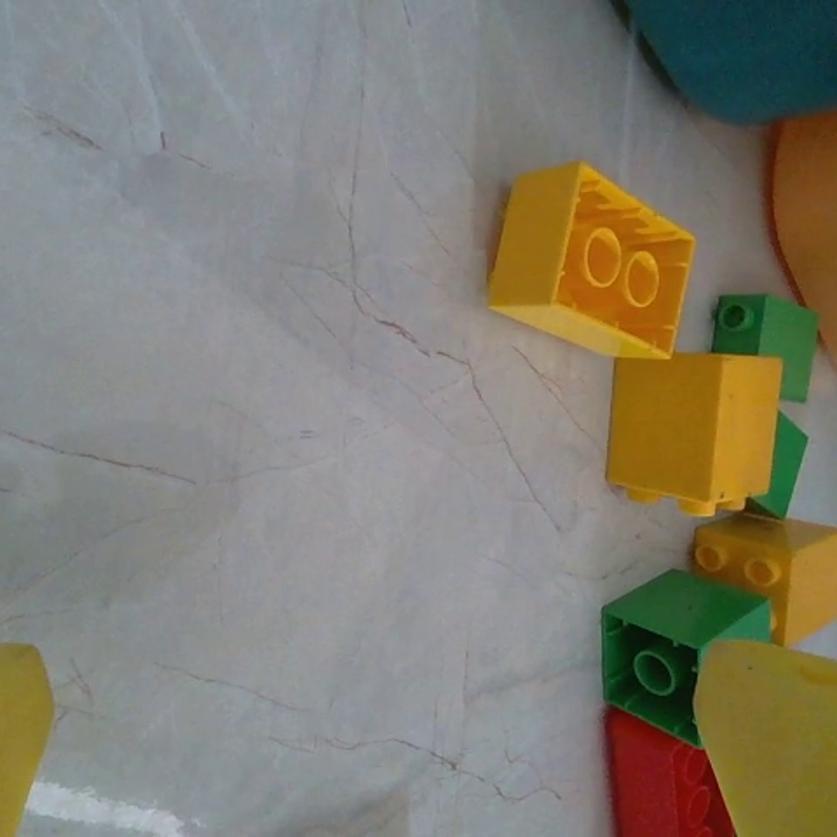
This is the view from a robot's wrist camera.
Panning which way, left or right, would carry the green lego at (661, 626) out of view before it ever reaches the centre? left
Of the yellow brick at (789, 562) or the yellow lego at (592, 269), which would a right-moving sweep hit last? the yellow brick
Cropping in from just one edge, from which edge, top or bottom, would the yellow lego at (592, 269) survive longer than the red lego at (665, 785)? bottom
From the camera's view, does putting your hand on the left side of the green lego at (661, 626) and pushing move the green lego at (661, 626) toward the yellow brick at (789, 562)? yes
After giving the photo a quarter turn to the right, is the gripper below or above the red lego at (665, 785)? above
